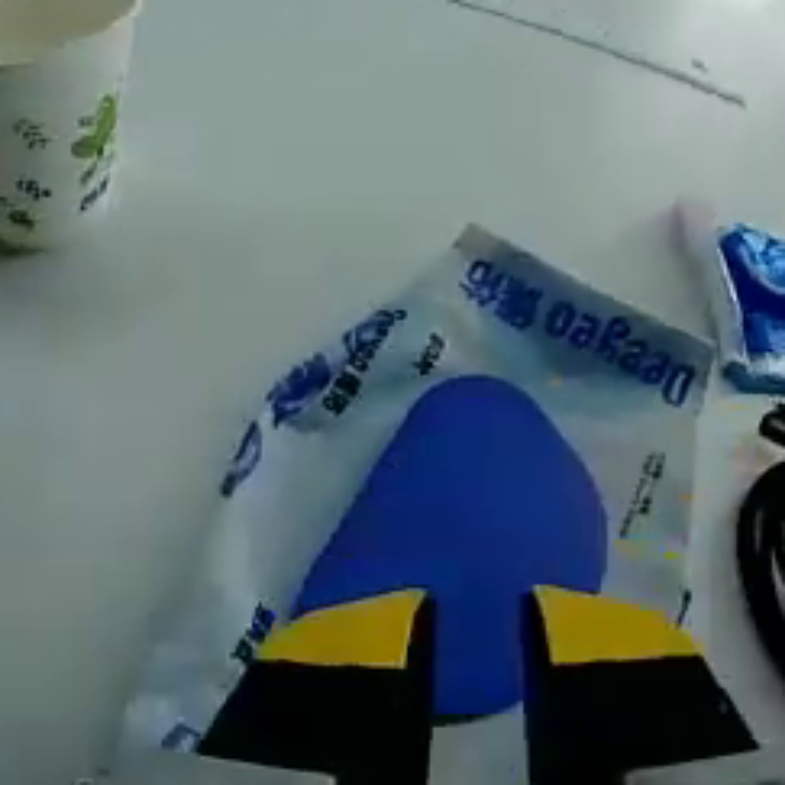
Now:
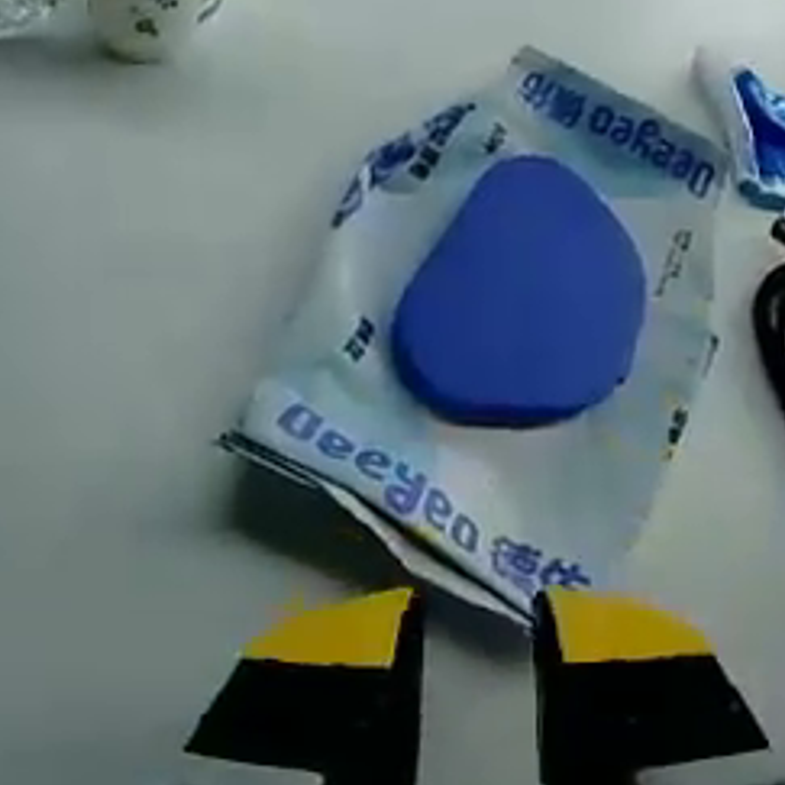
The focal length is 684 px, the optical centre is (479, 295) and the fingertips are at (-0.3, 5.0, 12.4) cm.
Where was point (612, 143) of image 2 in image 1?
[572, 347]
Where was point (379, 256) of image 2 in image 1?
[282, 524]
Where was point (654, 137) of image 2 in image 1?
[623, 338]
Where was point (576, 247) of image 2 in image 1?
[524, 487]
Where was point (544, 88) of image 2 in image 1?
[492, 280]
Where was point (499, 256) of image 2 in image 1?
[430, 509]
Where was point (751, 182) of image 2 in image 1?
[737, 363]
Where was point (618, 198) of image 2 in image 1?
[576, 420]
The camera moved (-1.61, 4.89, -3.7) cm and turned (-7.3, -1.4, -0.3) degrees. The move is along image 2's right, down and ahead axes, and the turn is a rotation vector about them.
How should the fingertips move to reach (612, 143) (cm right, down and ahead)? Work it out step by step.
Match in image 1: (572, 347)
Lens distortion: small
With the camera's turn undone = (572, 347) rotated by (7.3, 1.4, 0.3) degrees = (589, 260)
Disparity in y = 260 - 143 = 117 px
Pixels from centre = 260 - 295 = -35 px
Depth = (focal length * move down - pixels from centre * move ahead) / disparity = (684 * 4.89 - (-35) * (-3.7)) / 117 = (3344.76 - 129.5) / 117 = 3215.26 / 117 = 27.5 cm
Right of the camera: about 5.5 cm
Down from the camera: about -6.3 cm
From the fingertips = (right, down, depth) - fingertips = (5.5, -6.3, 27.5) - (-0.3, 5.0, 12.4) = (5.8, -11.3, 15.1) cm
Between the fingers? no
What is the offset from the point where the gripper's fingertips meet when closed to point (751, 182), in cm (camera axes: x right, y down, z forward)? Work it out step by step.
Match in image 1: (737, 363)
Lens distortion: too large to triangulate
Estimated depth: about 30.9 cm
Right of the camera: about 13.1 cm
Down from the camera: about -5.5 cm
From the fingertips = (right, down, depth) - fingertips = (13.1, -5.5, 30.9) - (-0.3, 5.0, 12.4) = (13.4, -10.5, 18.5) cm
Between the fingers? no
